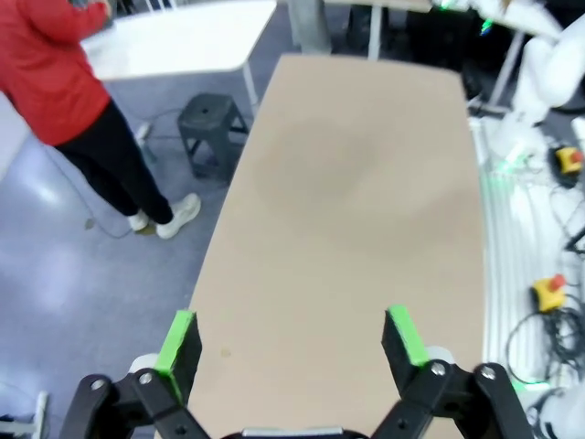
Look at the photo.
viewer distance to the tan table at column 366, row 183: 2.5 feet
farther one between the dark stool at column 212, row 123 and point column 259, row 80: Point column 259, row 80
point column 264, row 51-point column 318, row 110 closer to camera: Point column 318, row 110
additional distance point column 165, row 144 beyond point column 179, row 295: 1.7 feet
